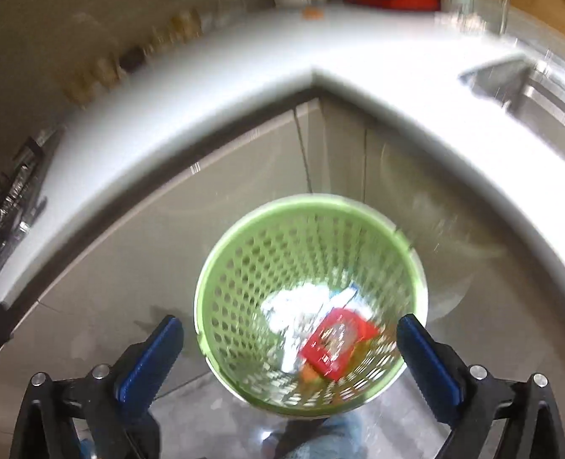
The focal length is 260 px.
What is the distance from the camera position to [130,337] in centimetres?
41.0

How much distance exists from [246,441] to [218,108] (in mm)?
983

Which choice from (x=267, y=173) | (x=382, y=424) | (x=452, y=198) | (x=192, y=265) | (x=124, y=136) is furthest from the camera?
(x=382, y=424)

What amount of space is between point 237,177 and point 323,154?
137 millimetres

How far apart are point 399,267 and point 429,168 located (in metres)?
0.142

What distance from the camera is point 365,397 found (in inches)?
8.08

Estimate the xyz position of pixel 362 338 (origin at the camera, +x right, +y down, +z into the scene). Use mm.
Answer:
(134, 181, 391)

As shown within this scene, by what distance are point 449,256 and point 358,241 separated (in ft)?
0.475

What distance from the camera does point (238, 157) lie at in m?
0.303

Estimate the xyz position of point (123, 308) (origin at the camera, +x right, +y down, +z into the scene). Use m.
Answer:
(-0.261, 0.124, 0.352)

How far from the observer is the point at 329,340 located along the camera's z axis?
407 millimetres

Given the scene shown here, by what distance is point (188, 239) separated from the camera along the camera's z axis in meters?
0.348

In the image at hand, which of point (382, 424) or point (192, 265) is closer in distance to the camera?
point (192, 265)

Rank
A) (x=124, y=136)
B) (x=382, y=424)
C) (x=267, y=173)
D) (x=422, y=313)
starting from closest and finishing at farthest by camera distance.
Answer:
(x=422, y=313), (x=124, y=136), (x=267, y=173), (x=382, y=424)

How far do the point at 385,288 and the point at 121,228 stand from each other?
0.375m

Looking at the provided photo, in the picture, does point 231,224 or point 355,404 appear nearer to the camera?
point 355,404

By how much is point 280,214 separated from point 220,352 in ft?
0.653

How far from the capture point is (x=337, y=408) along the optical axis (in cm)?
20.6

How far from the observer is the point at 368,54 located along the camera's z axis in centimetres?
25.3

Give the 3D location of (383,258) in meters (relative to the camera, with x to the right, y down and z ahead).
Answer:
(0.140, 0.039, 0.338)

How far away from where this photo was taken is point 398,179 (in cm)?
26.0

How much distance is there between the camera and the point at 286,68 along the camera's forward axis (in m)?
0.260

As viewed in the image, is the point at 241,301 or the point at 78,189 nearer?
the point at 78,189
